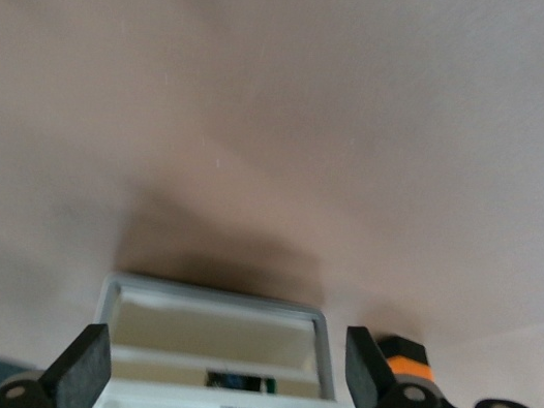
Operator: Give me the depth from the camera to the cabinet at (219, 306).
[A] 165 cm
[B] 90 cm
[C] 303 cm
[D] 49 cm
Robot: D
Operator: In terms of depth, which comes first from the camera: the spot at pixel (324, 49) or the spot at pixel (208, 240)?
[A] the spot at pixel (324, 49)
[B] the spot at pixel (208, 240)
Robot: A
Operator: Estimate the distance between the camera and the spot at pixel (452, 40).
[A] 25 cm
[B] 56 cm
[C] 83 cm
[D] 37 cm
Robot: A
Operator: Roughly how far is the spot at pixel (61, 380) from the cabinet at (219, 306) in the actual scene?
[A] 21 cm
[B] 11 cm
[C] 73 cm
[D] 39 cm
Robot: D
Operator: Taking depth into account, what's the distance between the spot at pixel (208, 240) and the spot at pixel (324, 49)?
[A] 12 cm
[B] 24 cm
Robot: B
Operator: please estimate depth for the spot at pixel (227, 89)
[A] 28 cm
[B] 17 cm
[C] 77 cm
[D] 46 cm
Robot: A
